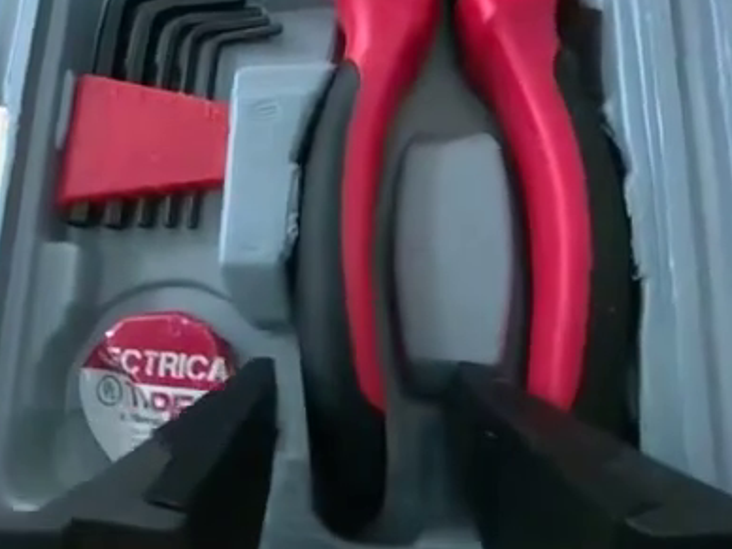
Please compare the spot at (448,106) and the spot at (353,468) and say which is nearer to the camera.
the spot at (353,468)

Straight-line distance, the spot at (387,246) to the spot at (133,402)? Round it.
roughly 5 cm

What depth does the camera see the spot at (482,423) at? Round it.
roughly 9 cm

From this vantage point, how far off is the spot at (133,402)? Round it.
roughly 10 cm

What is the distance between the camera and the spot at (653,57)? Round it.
roughly 10 cm

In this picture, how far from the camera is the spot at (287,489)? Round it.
roughly 10 cm

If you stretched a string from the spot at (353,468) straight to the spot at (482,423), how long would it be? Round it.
roughly 2 cm

